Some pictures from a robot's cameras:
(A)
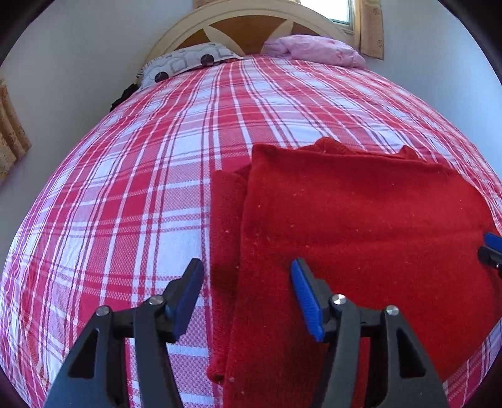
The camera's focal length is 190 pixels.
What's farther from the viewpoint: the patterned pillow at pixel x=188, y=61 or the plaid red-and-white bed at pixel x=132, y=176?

The patterned pillow.

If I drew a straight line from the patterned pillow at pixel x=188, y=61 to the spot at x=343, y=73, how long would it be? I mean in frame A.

Roughly 31.4 inches.

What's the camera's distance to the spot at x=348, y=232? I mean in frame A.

Roughly 5.2 inches.

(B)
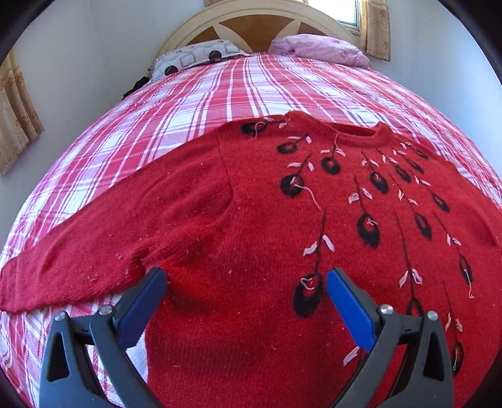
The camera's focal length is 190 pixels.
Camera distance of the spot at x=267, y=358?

Roughly 3.3 inches.

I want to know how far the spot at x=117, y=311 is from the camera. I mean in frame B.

Roughly 2.4 inches.

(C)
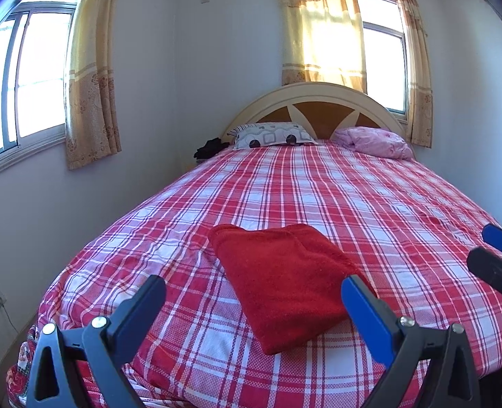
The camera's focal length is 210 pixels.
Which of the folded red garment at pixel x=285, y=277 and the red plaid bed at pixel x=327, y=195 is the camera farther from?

The red plaid bed.

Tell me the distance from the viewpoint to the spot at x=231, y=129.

Roughly 77.2 inches.

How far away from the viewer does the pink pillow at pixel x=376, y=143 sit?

Roughly 50.2 inches.

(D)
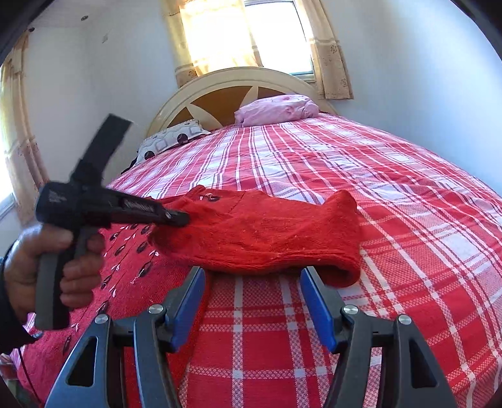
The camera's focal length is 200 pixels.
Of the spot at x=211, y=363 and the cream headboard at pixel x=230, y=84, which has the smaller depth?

The spot at x=211, y=363.

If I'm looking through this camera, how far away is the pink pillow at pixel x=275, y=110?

Roughly 46.8 inches.

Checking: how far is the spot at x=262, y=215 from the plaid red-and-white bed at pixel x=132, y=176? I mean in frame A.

Roughly 7.9 inches.

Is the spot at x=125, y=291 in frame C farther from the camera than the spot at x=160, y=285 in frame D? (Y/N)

Y.

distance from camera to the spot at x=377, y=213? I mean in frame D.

Roughly 8.7 inches.

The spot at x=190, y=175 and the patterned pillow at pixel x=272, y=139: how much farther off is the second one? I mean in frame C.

Roughly 21.7 inches.

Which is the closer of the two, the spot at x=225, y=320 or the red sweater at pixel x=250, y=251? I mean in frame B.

The spot at x=225, y=320.

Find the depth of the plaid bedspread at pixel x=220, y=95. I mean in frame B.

Roughly 14.3 inches.

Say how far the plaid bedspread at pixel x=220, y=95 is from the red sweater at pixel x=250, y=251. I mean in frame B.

Roughly 14.8 inches.

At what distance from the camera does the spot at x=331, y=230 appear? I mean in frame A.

Roughly 5.3 inches.

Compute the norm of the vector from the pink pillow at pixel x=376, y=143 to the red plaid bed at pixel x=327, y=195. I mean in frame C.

Roughly 38.7 inches.

